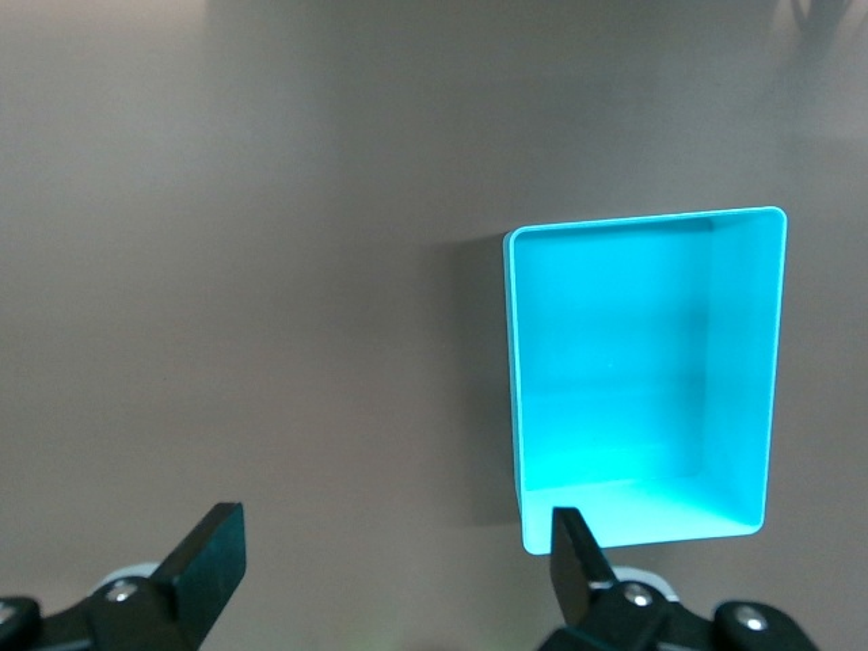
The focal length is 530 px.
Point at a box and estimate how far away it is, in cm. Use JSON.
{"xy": [643, 319], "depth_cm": 53.3}
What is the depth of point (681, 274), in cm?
52.2
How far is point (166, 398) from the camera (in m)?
0.527
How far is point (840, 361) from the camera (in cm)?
54.2
